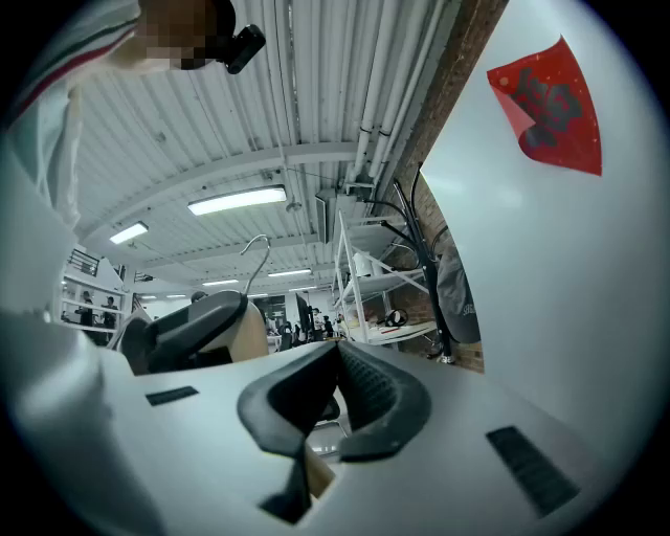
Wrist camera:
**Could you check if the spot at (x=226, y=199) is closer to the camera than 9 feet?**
yes

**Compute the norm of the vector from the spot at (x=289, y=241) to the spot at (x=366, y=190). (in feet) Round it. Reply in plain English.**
Straight-line distance, the spot at (x=289, y=241) to the spot at (x=366, y=190): 6 feet.

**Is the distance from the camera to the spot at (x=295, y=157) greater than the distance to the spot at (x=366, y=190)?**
no

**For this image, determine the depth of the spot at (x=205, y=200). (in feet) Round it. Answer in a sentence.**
The image puts the spot at (x=205, y=200) at a depth of 5 feet.

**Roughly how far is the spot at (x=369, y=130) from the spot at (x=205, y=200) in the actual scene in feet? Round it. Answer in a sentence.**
The distance from the spot at (x=369, y=130) to the spot at (x=205, y=200) is 6 feet.

